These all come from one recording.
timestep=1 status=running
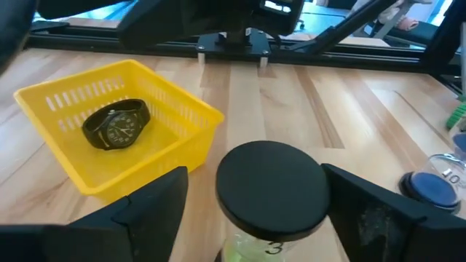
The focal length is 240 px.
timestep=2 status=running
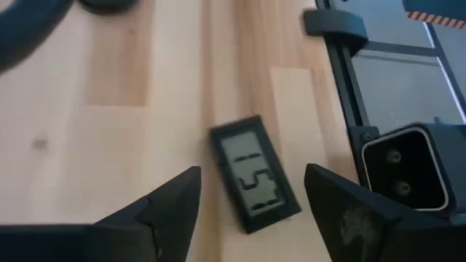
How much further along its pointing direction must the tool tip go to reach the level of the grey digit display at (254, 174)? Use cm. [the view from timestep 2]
2.5 cm
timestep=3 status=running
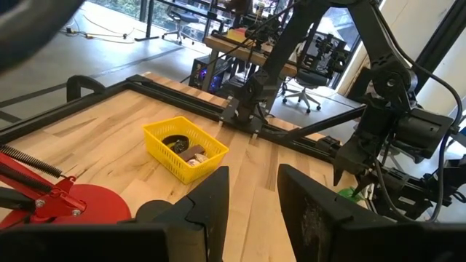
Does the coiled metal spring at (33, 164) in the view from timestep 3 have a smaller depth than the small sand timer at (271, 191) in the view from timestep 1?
Nope
